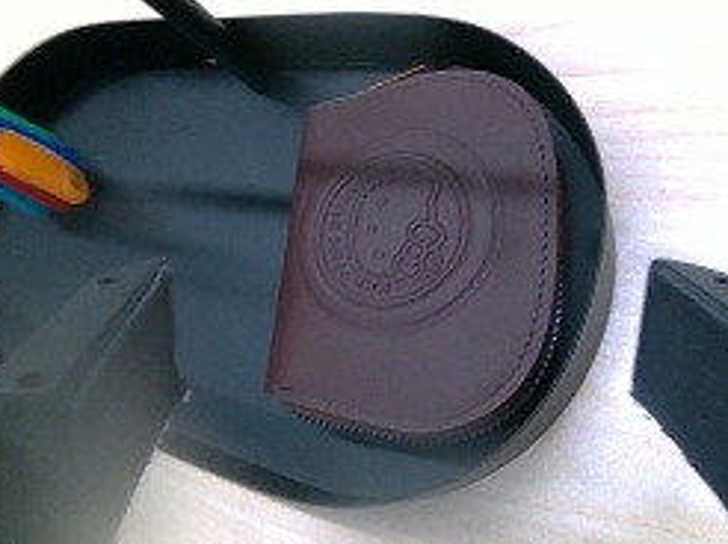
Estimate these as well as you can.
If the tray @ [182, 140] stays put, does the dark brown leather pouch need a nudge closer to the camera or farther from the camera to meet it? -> Farther.
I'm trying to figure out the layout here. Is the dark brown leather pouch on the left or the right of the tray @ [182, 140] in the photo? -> Right.
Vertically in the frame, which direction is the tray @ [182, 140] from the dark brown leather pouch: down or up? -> Up.
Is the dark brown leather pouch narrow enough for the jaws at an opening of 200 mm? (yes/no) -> Yes.
